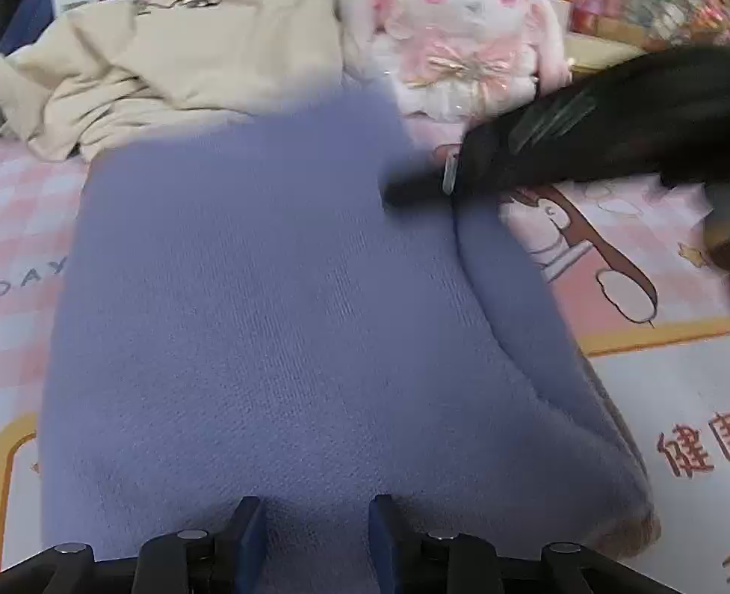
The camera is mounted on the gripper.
How long would a straight line from the point at (89, 361) to the point at (33, 472) be (millimetres)?
=> It's about 61 millimeters.
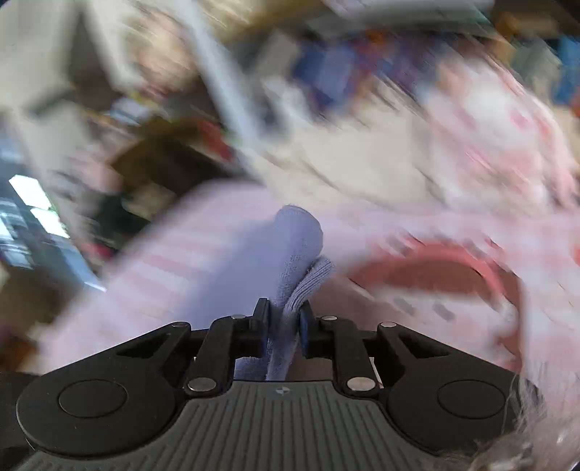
How long would a straight line from the point at (417, 111) to the point at (143, 85) be (millimetres)?
=> It's about 846 millimeters.
